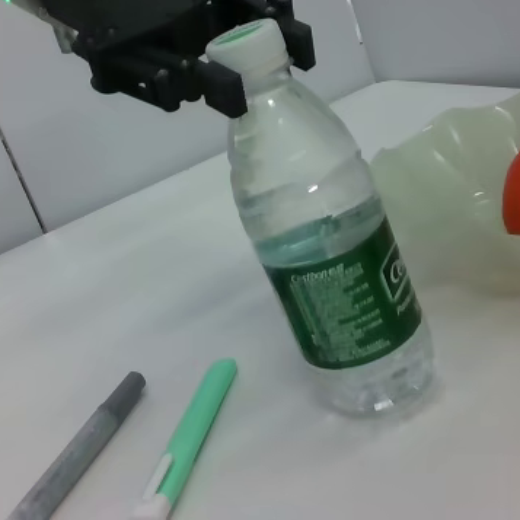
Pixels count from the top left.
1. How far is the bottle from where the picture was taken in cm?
Estimated at 36.5 centimetres.
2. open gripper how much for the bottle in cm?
5.7 centimetres wide.
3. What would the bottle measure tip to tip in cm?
I'd guess 18.4 centimetres.
